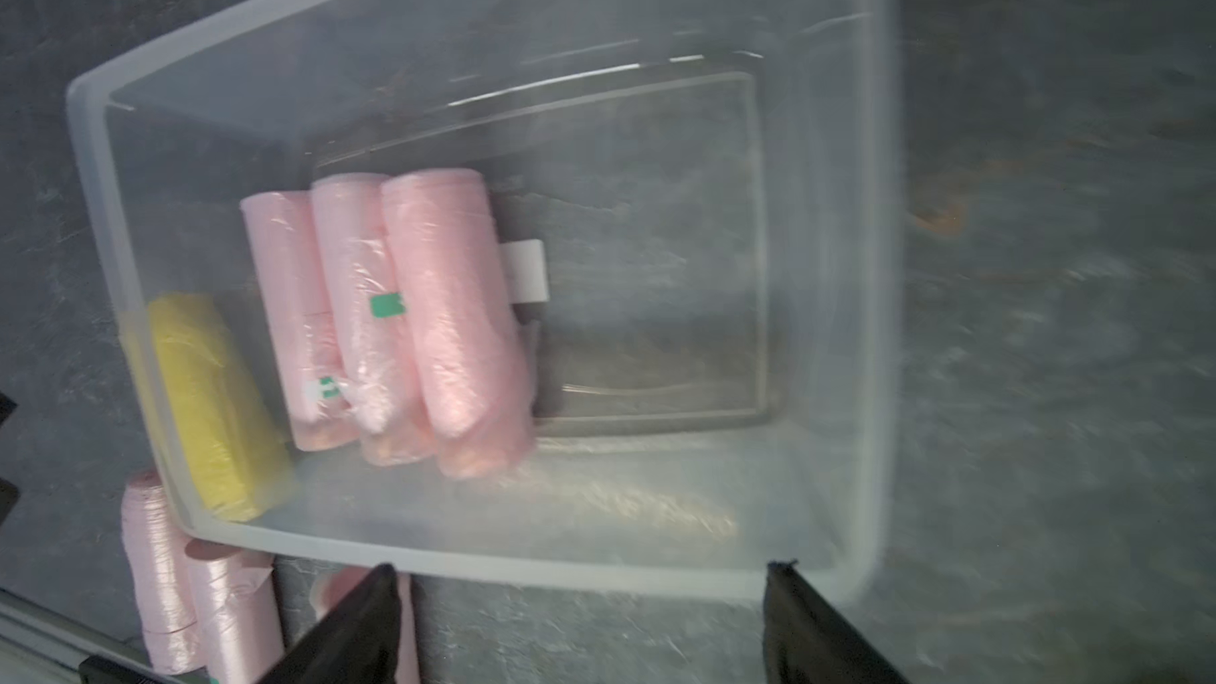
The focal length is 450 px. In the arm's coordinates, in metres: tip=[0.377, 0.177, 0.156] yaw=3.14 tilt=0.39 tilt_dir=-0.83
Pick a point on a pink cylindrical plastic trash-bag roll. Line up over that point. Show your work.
Pink cylindrical plastic trash-bag roll: pixel (473, 367)
Spot straight below the gripper: (654, 392)
Error right in the image ≈ -0.078 m
Error up in the image ≈ 0.018 m
Image right, in the arm's axes = (cos(yaw), sin(yaw)) = (cos(3.14), sin(3.14)) = (-1.000, 0.002)
Image up, in the arm's axes = (-sin(yaw), cos(yaw)) = (-0.002, -1.000)
Move = error right * image right + error up * image up = -0.078 * (-1.000, 0.002) + 0.018 * (-0.002, -1.000) = (0.078, -0.018) m
Goal = tip + move = (0.377, 0.177) + (0.078, -0.018) = (0.455, 0.159) m
Length of the move = sqrt(0.078^2 + (-0.018)^2) = 0.080 m
Lined up already (within 0.02 m)? 0.080 >= 0.02, so no
